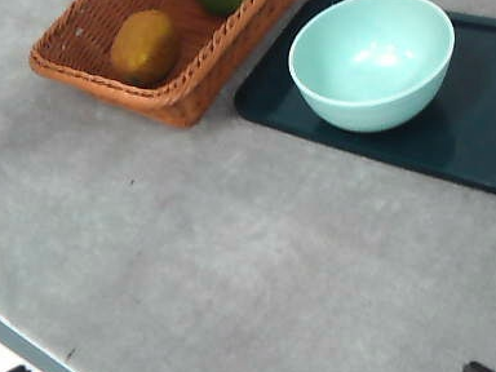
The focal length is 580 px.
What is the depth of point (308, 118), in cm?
48.8
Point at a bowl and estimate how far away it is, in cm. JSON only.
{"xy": [370, 57], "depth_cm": 48.2}
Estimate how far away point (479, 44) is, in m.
0.480
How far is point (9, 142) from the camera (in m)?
0.584
